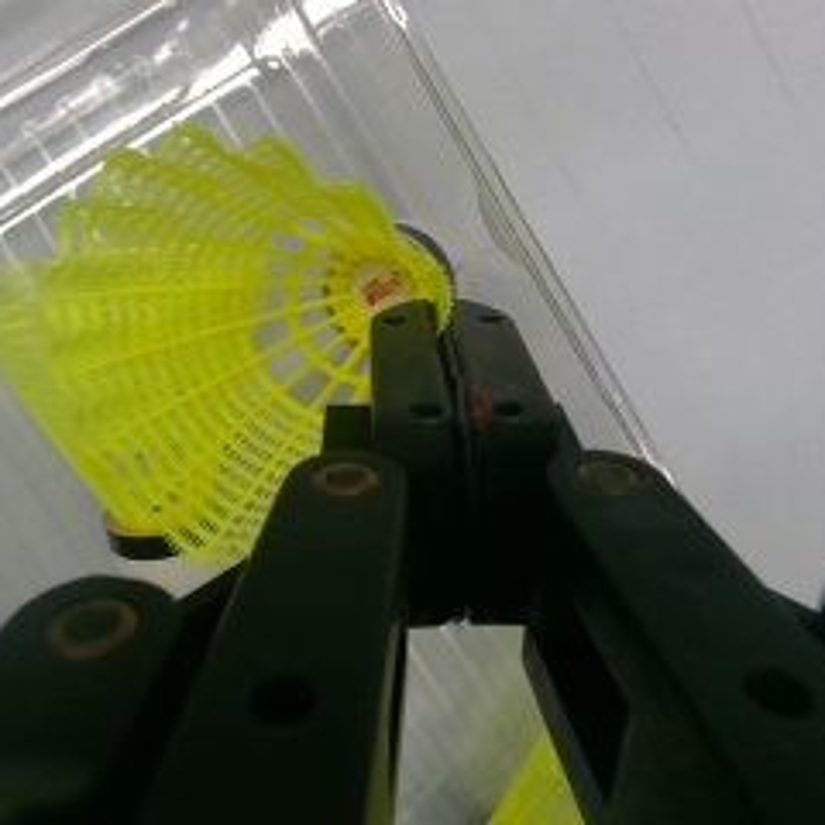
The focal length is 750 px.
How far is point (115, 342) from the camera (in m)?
0.165
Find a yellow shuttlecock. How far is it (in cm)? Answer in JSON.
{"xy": [173, 342], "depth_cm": 16.8}
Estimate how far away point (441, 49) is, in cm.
18.5
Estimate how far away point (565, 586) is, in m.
0.078
